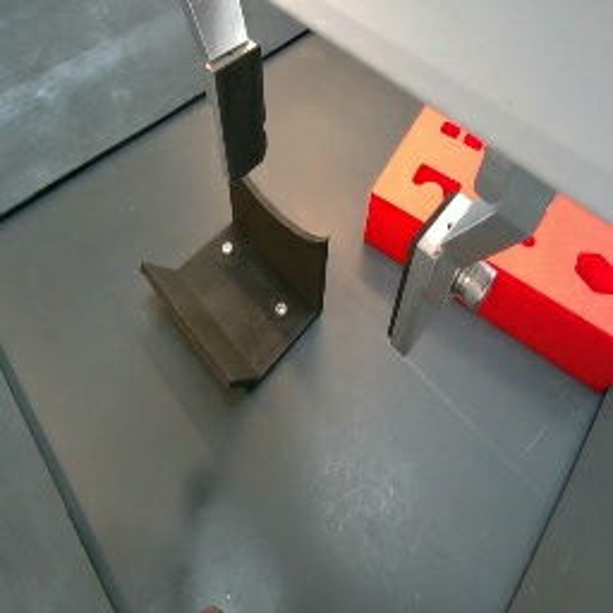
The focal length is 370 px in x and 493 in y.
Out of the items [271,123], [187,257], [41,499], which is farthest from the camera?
[271,123]

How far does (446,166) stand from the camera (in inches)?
14.11

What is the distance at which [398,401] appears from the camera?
30.6 cm

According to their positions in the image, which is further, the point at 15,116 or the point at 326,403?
the point at 15,116

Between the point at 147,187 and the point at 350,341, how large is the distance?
0.260 metres

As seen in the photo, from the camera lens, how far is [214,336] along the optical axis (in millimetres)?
306

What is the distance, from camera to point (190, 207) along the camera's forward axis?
1.315 ft

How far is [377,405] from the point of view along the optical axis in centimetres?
30.4

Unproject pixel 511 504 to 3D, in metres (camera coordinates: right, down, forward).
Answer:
(0.155, 0.109, 0.271)

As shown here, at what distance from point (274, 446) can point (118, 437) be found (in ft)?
0.400

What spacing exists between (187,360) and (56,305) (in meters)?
0.136

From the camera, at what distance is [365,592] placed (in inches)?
9.69

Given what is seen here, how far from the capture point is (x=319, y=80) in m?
0.510

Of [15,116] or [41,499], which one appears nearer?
[41,499]

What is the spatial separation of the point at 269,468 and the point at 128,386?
0.130 metres

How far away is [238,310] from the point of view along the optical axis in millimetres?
334

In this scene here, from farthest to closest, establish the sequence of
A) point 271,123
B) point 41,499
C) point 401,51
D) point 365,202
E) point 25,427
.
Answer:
point 271,123 → point 365,202 → point 25,427 → point 41,499 → point 401,51

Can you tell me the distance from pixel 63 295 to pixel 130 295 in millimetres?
63

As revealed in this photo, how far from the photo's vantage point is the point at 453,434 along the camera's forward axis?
29.4 centimetres

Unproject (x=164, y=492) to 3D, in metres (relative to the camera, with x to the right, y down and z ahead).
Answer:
(-0.099, 0.102, 0.272)

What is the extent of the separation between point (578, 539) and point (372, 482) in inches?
5.25

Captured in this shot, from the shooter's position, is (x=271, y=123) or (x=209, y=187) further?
(x=271, y=123)

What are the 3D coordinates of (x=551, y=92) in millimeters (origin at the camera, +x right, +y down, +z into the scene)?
(40, -25, 58)
